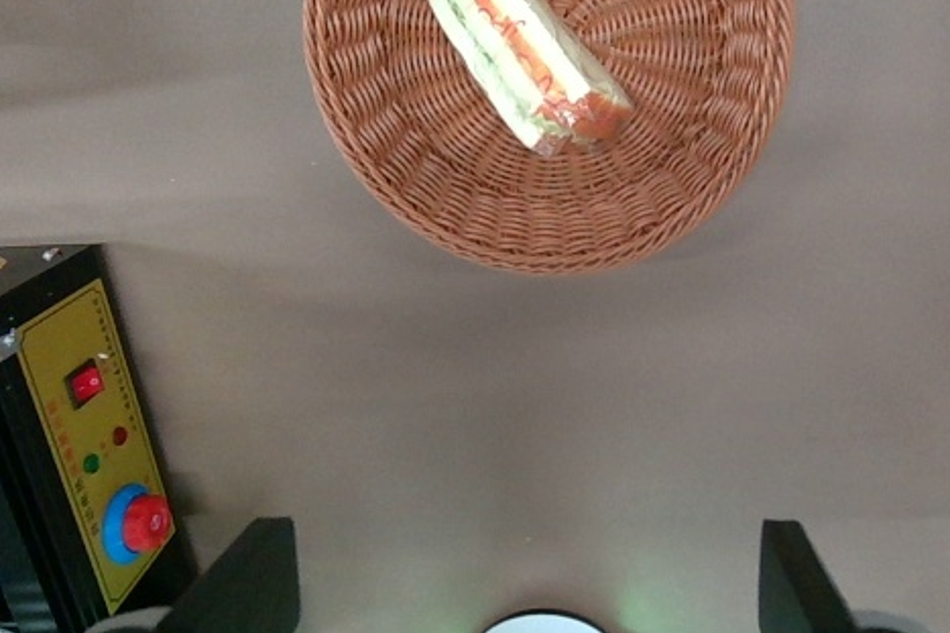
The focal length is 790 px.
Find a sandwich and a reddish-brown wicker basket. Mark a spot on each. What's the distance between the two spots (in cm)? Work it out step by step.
Sandwich: at (523, 51), depth ~ 42.7 cm
Reddish-brown wicker basket: at (395, 137), depth ~ 52.2 cm
Offset across the image ~ 9.8 cm
Depth offset = 52.2 - 42.7 = 9.5 cm
Straight-line distance = sqrt(offset across the image**2 + depth offset**2) = sqrt(9.8**2 + 9.5**2) = 13.6 cm
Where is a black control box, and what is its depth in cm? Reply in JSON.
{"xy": [80, 432], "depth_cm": 55.3}
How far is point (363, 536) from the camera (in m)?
0.68
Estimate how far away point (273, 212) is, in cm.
57.1
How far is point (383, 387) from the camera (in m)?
0.62
